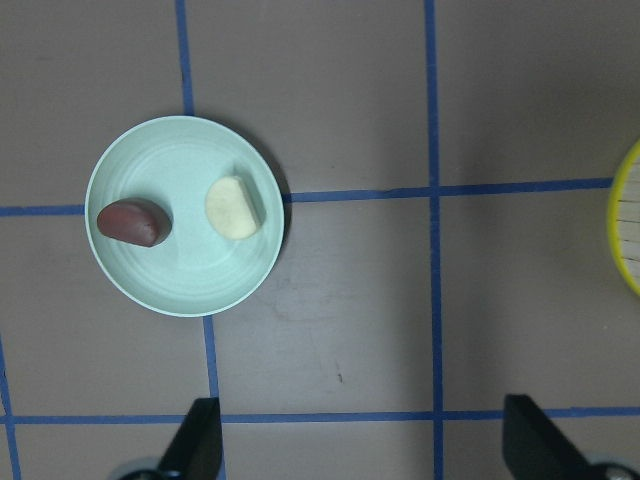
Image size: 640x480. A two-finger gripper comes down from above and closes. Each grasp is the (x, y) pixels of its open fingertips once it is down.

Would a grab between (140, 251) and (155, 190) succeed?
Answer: Yes

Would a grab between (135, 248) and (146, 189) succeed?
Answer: Yes

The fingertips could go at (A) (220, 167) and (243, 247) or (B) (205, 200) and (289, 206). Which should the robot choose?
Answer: A

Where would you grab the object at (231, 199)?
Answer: [[211, 173], [262, 243]]

